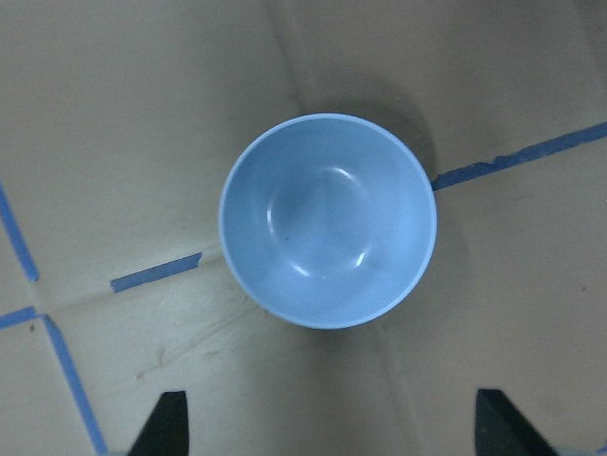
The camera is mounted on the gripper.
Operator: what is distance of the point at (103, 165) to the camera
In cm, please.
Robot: That's 36.6 centimeters.
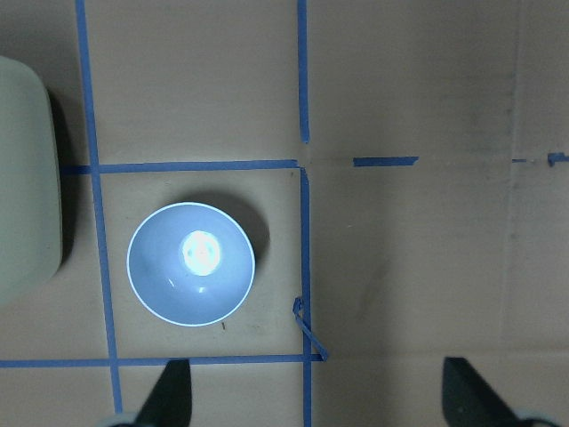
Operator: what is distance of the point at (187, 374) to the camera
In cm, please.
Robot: That's 13.8 centimeters.
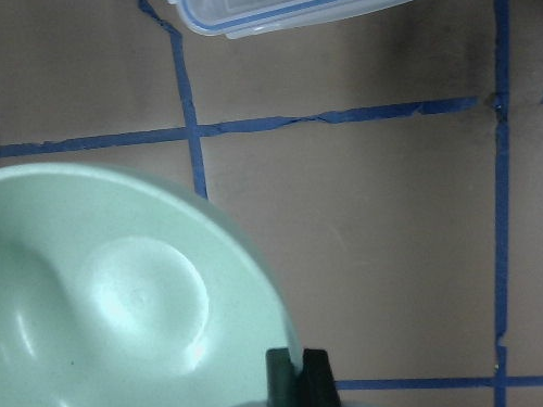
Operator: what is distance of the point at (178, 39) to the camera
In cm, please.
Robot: That's 38.5 centimeters.
